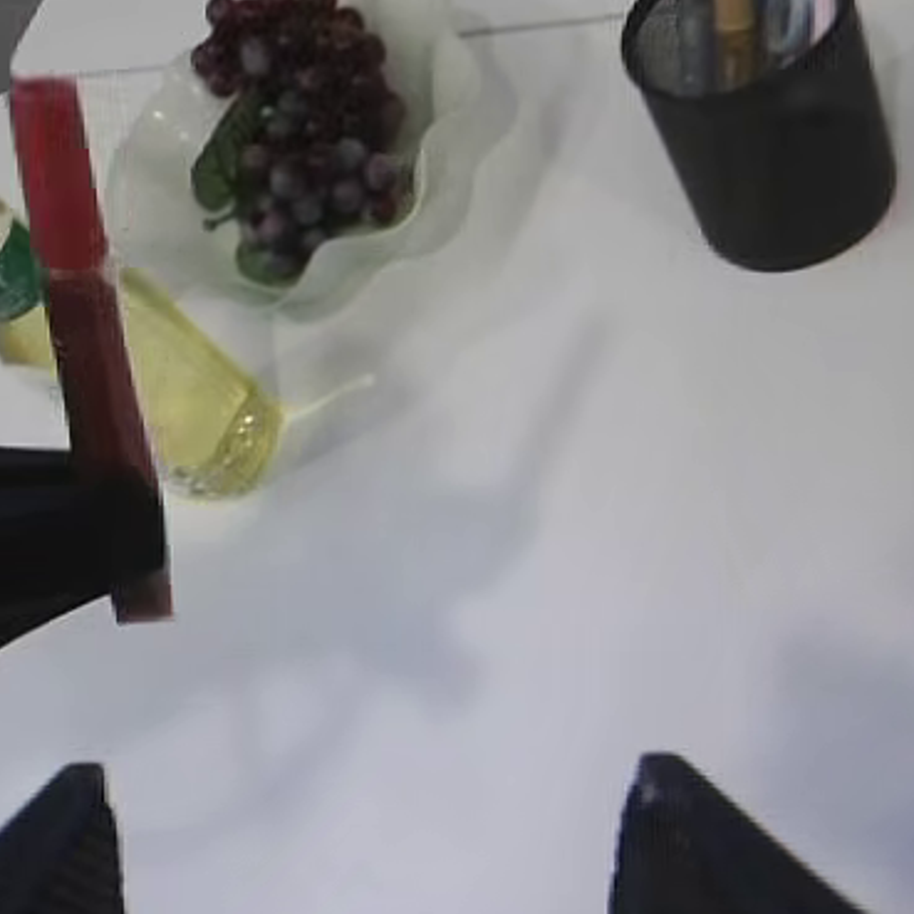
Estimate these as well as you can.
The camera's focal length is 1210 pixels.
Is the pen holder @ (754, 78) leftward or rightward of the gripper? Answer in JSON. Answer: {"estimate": "right"}
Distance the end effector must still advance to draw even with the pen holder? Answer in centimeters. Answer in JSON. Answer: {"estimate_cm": 37.6}
